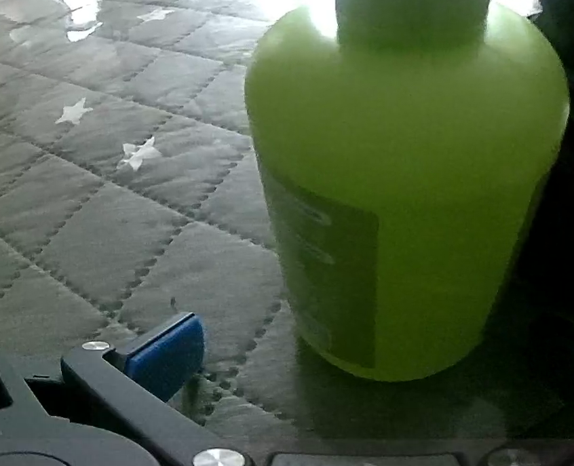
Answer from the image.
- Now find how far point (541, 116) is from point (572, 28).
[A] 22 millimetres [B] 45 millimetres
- [B] 45 millimetres
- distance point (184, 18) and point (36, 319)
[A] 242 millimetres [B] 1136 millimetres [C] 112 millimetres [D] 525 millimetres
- [A] 242 millimetres
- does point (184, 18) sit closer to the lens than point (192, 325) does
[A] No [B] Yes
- [A] No
